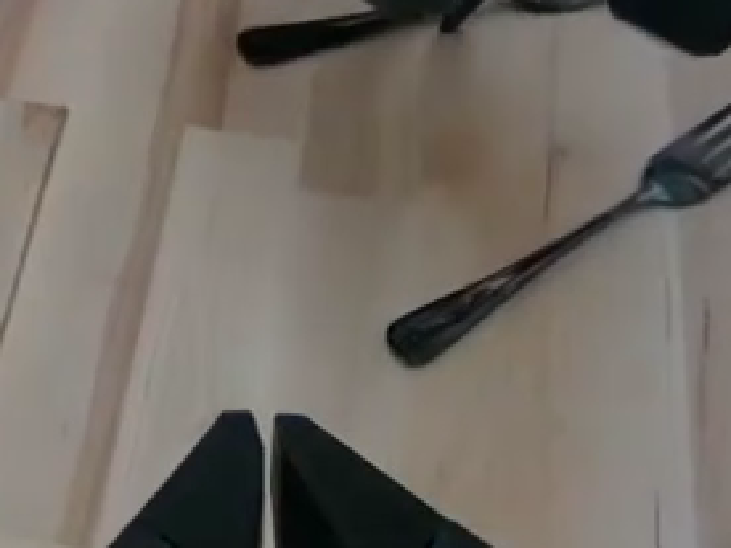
Estimate the distance between the camera and point (374, 27). (Unit: inches) Digits only. -> 13.7
Estimate the distance between the camera and point (279, 141). (Unit: inches) Digits only. -> 12.5
Estimate the distance between the camera and point (692, 213). (Unit: inches) Digits only. -> 13.1
Estimate the distance between the camera and point (192, 480). (Unit: inches) Digits only. -> 3.2
Estimate the distance between the camera and point (470, 411). (Unit: inches) Digits only. -> 11.2
Estimate the distance between the camera and point (162, 446). (Unit: inches) Digits only. -> 10.2
